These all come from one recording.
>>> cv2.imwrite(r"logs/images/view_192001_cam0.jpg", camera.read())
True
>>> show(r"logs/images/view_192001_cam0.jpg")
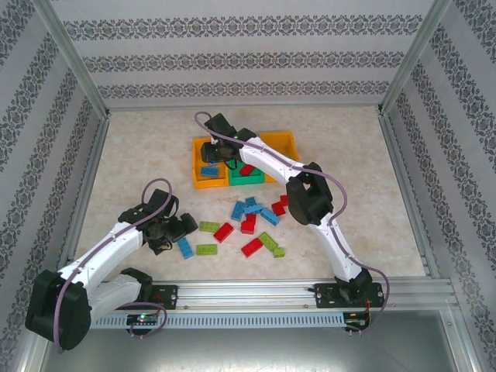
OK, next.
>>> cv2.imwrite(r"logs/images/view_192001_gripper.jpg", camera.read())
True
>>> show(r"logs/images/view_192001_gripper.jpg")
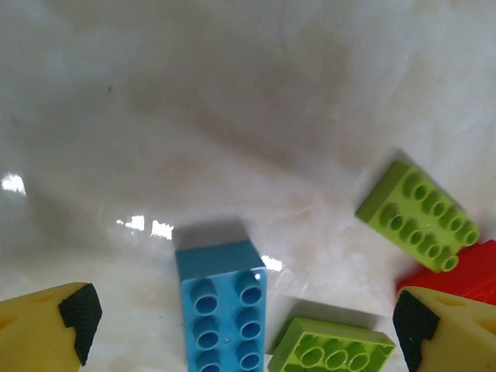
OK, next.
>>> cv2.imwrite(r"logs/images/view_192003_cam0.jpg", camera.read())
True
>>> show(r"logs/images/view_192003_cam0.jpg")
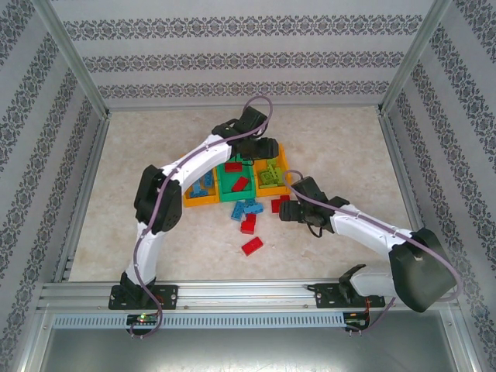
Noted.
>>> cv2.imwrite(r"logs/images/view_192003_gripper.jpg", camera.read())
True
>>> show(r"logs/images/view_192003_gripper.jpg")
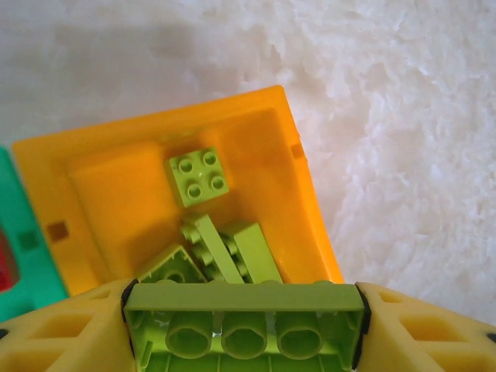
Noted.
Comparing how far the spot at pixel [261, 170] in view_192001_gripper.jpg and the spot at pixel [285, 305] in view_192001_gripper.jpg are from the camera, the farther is the spot at pixel [285, 305] in view_192001_gripper.jpg.
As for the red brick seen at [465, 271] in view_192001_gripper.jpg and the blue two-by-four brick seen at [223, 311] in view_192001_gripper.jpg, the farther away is the red brick.
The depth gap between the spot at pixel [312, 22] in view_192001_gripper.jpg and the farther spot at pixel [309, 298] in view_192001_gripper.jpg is 4 cm.
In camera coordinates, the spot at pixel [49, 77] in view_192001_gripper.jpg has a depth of 9 cm.
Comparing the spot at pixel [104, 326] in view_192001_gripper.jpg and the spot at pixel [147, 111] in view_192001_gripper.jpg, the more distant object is the spot at pixel [104, 326] in view_192001_gripper.jpg.
